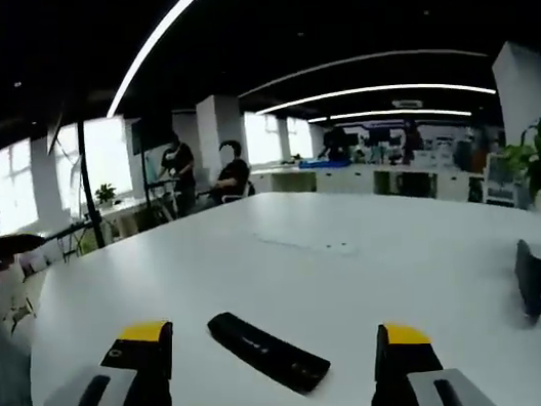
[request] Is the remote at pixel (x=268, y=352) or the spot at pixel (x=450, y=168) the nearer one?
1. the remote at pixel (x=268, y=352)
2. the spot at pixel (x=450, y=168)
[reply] 1.
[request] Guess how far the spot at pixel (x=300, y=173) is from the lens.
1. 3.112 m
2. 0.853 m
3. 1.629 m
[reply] 1.
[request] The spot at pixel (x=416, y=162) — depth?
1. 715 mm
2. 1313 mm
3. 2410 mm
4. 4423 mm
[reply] 3.
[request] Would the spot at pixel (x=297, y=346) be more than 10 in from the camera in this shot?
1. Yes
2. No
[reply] 2.
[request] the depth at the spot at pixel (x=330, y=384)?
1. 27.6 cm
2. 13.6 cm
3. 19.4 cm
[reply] 2.
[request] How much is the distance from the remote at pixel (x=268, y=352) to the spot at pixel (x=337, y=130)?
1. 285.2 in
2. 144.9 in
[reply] 2.
